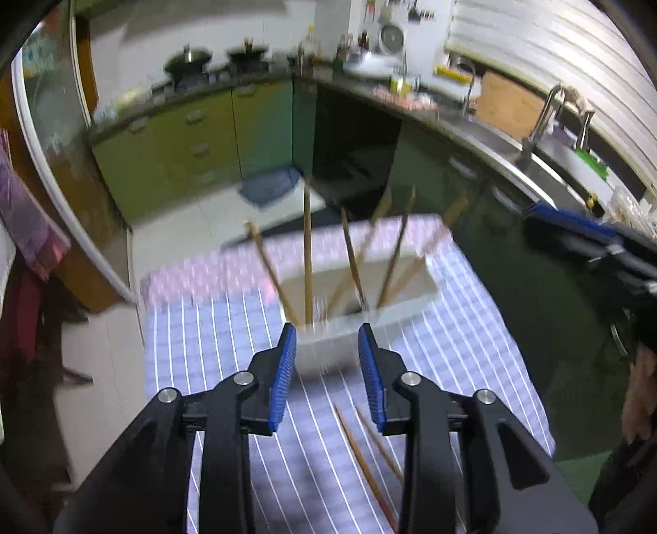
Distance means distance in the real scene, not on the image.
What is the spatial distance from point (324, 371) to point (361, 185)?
1103mm

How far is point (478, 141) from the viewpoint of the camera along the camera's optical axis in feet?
2.249

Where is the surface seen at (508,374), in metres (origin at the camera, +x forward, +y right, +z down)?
(0.311, 0.303, 0.174)

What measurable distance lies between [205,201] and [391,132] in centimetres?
132.8

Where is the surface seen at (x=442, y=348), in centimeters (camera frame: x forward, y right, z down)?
(34.1, 17.8, 12.0)

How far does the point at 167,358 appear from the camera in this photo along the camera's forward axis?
11.83 inches

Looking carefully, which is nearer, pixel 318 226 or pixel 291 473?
pixel 291 473

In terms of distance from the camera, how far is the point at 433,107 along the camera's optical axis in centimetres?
86.4

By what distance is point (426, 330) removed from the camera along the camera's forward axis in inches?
14.16

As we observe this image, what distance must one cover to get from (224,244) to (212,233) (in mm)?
139

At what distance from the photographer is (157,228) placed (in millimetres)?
1430

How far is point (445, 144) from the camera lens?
718 millimetres

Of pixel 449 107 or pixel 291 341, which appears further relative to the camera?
pixel 449 107

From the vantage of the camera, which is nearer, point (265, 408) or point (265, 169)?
point (265, 408)

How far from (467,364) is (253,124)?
1626mm

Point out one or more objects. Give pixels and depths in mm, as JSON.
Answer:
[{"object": "white holder", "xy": [405, 306], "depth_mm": 204}, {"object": "checked cloth", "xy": [214, 341], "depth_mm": 326}]

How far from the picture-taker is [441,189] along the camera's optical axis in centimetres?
83.1

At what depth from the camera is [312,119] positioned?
131.0 centimetres
